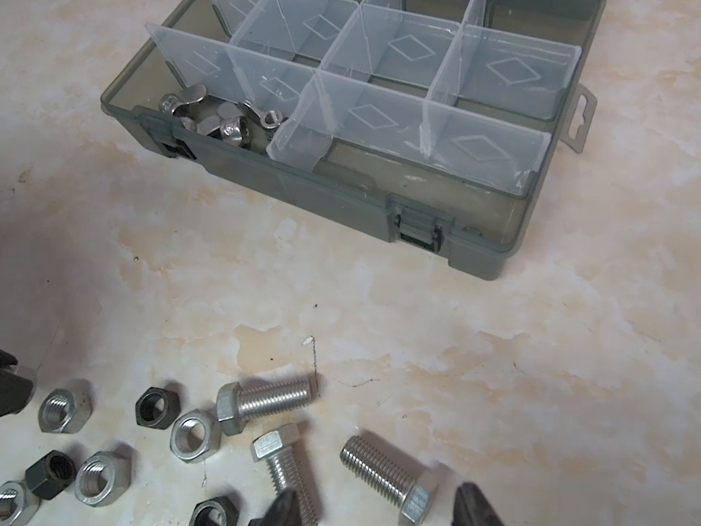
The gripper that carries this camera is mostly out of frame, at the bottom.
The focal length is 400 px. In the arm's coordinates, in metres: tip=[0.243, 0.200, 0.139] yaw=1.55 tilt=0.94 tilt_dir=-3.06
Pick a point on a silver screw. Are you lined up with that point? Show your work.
Silver screw: at (386, 482)
Spot straight below the gripper: (403, 499)
Offset right in the picture ~ -0.009 m
Offset up in the picture ~ 0.007 m
Picture right, in the arm's axes = (cos(yaw), sin(yaw)) = (cos(1.55), sin(1.55)) = (0.021, 1.000)
Picture up, in the arm's axes = (-sin(yaw), cos(yaw)) = (-1.000, 0.021)
Move = offset right * picture right + offset up * picture up = -0.009 * (0.021, 1.000) + 0.007 * (-1.000, 0.021) = (-0.007, -0.009) m
Goal = tip + move = (0.243, 0.200) + (-0.007, -0.009) = (0.236, 0.191) m
Distance to move = sqrt((-0.007)**2 + (-0.009)**2) = 0.011 m
Lined up (within 0.02 m)? 0.011 < 0.02, so yes
